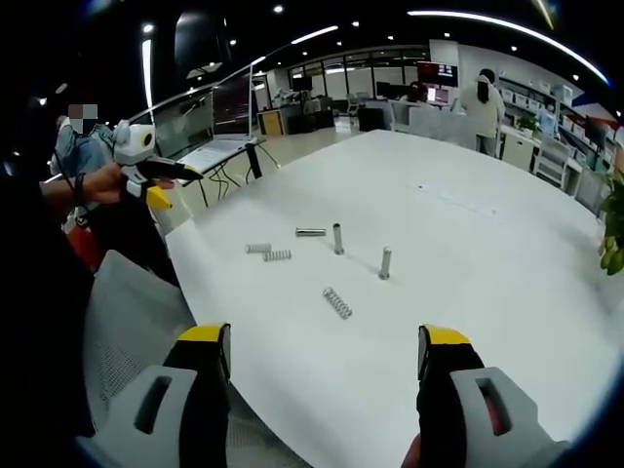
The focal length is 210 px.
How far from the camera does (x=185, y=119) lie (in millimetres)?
4304

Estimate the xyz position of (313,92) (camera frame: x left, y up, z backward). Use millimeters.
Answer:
(183, 4310, -4995)

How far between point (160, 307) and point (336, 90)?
6.445 m

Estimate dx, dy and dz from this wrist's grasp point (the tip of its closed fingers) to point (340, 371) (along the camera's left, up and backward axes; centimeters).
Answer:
(-2.0, -9.3, -7.8)

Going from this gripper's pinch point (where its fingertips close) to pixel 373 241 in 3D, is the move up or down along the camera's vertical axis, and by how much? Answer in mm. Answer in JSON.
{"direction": "up", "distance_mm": 56}

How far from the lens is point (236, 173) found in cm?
301.2

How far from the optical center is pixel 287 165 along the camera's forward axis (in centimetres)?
73.4

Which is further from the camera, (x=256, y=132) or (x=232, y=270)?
(x=256, y=132)

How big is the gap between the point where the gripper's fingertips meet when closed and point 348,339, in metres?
0.131

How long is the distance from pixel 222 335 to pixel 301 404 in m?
0.165

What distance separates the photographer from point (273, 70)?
455.2 cm

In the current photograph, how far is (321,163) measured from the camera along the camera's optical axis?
27.60 inches

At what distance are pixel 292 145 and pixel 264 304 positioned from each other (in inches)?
155.00

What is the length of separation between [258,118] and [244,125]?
17.408 ft

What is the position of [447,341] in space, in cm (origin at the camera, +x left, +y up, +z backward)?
(-6.6, -5.4, -8.2)

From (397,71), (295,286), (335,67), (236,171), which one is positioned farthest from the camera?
(335,67)

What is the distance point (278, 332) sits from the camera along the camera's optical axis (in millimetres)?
253

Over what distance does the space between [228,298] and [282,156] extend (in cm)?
333.3

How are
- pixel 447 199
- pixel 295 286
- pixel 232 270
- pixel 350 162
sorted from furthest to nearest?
pixel 350 162, pixel 447 199, pixel 232 270, pixel 295 286

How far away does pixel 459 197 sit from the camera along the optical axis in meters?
0.438

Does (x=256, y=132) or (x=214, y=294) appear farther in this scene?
(x=256, y=132)

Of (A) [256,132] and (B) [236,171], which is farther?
(A) [256,132]

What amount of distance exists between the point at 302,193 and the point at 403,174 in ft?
1.002

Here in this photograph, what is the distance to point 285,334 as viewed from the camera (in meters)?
0.249

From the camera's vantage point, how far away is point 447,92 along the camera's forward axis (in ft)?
6.953

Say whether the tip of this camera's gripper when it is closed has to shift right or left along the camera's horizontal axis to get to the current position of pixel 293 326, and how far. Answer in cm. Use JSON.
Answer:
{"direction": "left", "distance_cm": 3.8}

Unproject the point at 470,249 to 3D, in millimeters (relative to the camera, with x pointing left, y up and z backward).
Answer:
(-278, -20, -308)
